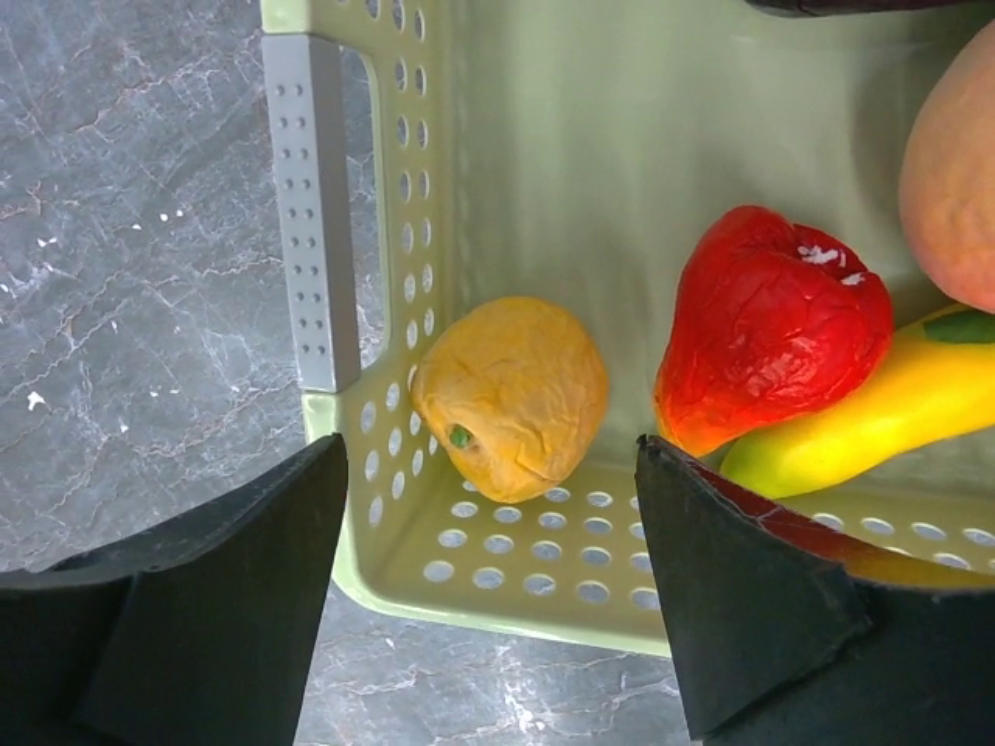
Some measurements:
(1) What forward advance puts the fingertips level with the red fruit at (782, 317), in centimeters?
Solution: About 2.1 centimeters.
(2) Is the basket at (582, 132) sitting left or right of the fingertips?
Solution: Right.
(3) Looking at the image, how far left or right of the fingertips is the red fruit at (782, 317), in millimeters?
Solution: 71 millimeters right.
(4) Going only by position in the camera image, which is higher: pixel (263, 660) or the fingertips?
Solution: The fingertips.
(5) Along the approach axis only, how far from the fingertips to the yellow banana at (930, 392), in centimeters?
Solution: About 1.8 centimeters.
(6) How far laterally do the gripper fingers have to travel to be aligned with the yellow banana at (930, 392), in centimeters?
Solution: 12.0 centimeters right.
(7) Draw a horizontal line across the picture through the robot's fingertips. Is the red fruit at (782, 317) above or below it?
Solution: Above.
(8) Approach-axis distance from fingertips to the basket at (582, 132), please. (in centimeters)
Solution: About 10.2 centimeters.
